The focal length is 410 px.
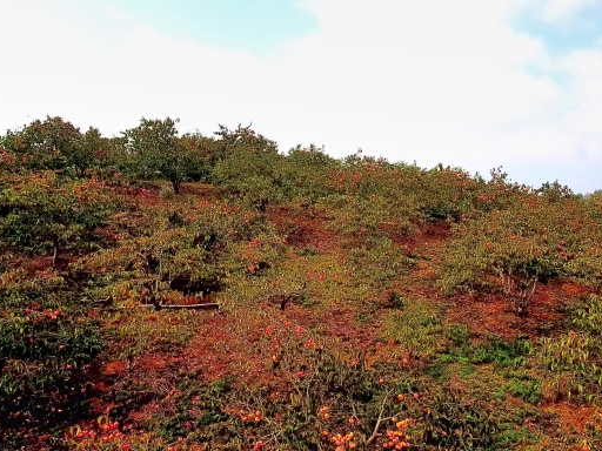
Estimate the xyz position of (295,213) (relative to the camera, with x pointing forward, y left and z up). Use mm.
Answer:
(30204, 364, 902)

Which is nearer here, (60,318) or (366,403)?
(366,403)

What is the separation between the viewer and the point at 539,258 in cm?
1342

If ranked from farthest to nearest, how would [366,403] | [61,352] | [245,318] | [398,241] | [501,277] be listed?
1. [398,241]
2. [501,277]
3. [245,318]
4. [61,352]
5. [366,403]

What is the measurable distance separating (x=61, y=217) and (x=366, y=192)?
16.2m

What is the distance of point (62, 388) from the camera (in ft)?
36.3

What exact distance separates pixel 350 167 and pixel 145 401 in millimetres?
22306

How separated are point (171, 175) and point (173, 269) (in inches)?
656

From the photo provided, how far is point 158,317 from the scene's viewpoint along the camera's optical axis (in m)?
13.5

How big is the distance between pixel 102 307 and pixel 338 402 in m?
9.62

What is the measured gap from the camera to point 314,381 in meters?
8.57

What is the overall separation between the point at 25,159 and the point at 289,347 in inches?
772

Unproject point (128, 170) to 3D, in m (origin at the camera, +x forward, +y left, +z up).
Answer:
(27.92, 11.47, 3.65)

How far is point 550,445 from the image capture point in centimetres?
801

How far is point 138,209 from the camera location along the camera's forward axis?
20694 mm

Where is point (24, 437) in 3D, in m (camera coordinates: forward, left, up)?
(9.18, 6.03, -4.63)

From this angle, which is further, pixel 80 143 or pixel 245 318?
pixel 80 143

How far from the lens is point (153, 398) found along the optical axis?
10922mm

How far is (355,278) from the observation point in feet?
55.9

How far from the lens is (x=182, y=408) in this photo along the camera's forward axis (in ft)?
33.4

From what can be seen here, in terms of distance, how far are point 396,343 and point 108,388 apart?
29.2ft

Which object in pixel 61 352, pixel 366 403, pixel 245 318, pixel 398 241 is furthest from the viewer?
pixel 398 241

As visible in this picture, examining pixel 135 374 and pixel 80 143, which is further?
pixel 80 143
